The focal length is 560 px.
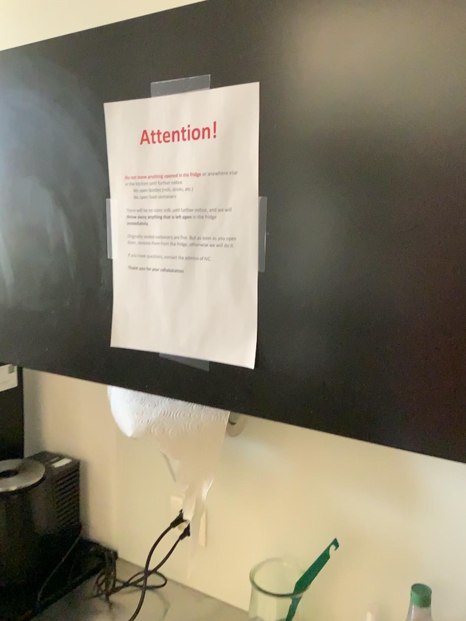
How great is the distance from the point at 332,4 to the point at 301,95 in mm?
82

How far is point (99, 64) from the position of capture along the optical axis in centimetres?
67

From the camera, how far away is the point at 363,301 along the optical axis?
1.73ft

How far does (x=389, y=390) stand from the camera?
53 cm

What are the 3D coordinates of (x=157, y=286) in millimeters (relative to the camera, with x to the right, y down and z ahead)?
(-90, -29, 666)

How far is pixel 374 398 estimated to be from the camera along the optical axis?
0.54m

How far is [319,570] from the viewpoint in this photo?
3.26ft

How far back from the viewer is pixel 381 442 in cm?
56

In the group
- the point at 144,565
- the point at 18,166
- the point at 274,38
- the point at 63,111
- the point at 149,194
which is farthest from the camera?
the point at 144,565

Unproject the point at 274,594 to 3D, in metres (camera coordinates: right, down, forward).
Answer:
(0.08, 0.53, 1.05)

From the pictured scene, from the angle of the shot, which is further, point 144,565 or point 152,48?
point 144,565

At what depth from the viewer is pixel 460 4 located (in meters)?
0.45

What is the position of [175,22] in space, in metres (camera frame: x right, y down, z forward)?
(-0.06, -0.31, 0.59)

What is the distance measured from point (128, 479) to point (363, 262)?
3.00 ft

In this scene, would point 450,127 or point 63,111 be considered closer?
point 450,127

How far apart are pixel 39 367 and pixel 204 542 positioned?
541 mm

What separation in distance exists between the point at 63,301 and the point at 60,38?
35 cm

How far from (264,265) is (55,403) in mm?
932

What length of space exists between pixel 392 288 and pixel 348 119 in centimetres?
16

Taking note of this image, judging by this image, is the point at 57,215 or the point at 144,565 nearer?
the point at 57,215

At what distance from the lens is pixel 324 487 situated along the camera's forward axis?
38.7 inches

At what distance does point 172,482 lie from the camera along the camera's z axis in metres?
0.93

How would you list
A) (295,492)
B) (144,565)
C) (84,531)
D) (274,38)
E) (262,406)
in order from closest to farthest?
(274,38) < (262,406) < (295,492) < (144,565) < (84,531)
